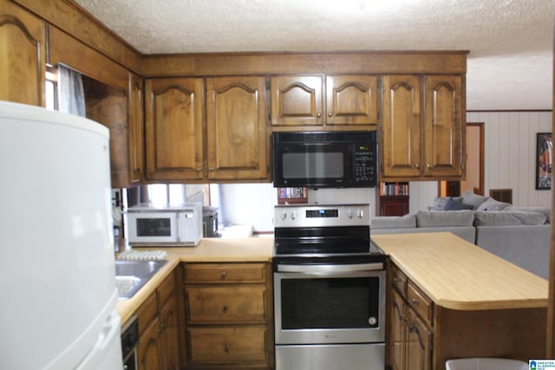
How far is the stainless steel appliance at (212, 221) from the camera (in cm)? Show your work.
Endpoints: (210, 206), (211, 237)
Real size ≈ 32.4 cm
Apparent size = √((211 - 210)² + (237 - 206)²) = 31 px
Focal length ≈ 350 px
Depth = focal length · real size / apparent size = 350 · 32.4 / 31 = 365.8 cm
